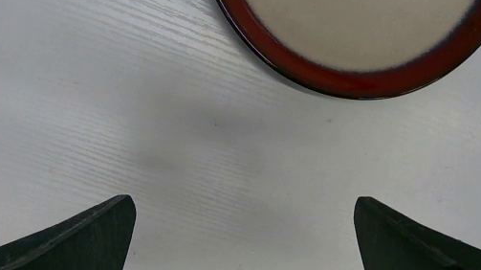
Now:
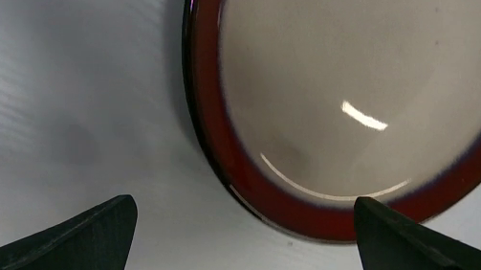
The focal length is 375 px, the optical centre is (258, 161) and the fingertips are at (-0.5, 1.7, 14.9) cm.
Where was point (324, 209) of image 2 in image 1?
[345, 73]
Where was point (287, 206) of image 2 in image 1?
[308, 70]
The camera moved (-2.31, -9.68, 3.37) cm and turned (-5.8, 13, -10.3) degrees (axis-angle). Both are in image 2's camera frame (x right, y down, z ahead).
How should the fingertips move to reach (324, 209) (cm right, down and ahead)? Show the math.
Same point in image 1: (345, 73)
Lens distortion: small
Without the rotation = (345, 73) rotated by (5.8, -13, 10.3) degrees = (277, 45)
Disparity in y = 45 − 209 = -164 px
Pixels from centre = 45 − 161 = -116 px
Depth = (focal length × move down − pixels from centre × move ahead) / disparity = (375 × (-9.68) − (-116) × 3.37) / (-164) = (-3630 − (-390.92)) / (-164) = -3239.08 / (-164) = 19.8 cm
Right of the camera = (x − centre x) × depth / focal length = (324 − 258) × 19.8 / 375 = 3.5 cm
Down from the camera = (y − centre y) × depth / focal length = (209 − 161) × 19.8 / 375 = 2.5 cm
Offset = (right, down, depth) − fingertips = (3.5, 2.5, 19.8) − (-0.5, 1.7, 14.9) = (4.0, 0.8, 4.9) cm
If I closed now, would that point be between the fingertips? no
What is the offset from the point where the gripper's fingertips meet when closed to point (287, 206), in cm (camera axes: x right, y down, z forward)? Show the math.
Same point in image 1: (308, 70)
Lens distortion: small
Without the rotation = (308, 70) rotated by (5.8, -13, 10.3) degrees = (242, 33)
Disparity in y = 33 − 206 = -173 px
Pixels from centre = 33 − 161 = -128 px
Depth = (focal length × move down − pixels from centre × move ahead) / disparity = (375 × (-9.68) − (-128) × 3.37) / (-173) = (-3630 − (-431.36)) / (-173) = -3198.64 / (-173) = 18.5 cm
Right of the camera = (x − centre x) × depth / focal length = (287 − 258) × 18.5 / 375 = 1.4 cm
Down from the camera = (y − centre y) × depth / focal length = (206 − 161) × 18.5 / 375 = 2.2 cm
Offset = (right, down, depth) − fingertips = (1.4, 2.2, 18.5) − (-0.5, 1.7, 14.9) = (1.9, 0.5, 3.6) cm
If I closed now, would that point be between the fingertips? no
